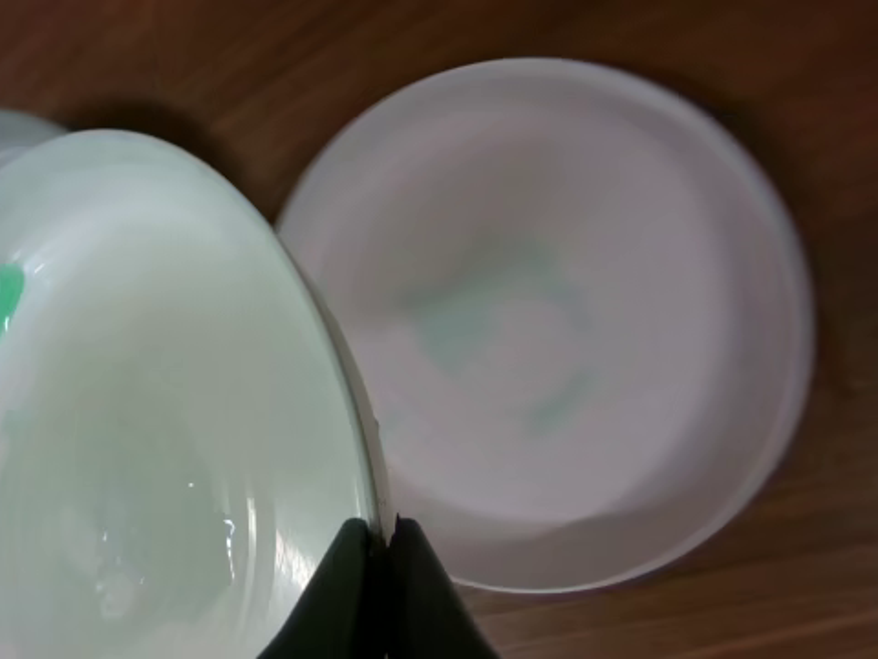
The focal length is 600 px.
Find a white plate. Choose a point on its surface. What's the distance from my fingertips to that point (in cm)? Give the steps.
Where the fingertips would meet: at (379, 545), depth ≈ 9.5 cm
White plate: at (538, 237), depth ≈ 21.7 cm
Forward = object depth − fingertip depth = 21.7 − 9.5 = 12.2 cm
Right of the fingertips ≈ 5.8 cm
Down from the fingertips ≈ -6.8 cm
Straight-line distance = √(forward² + right² + down²) = √(12.2² + 5.8² + (-6.8)²) = 15.1 cm
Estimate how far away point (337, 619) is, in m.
0.062
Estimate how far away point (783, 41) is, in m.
0.187
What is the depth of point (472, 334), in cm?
22.7
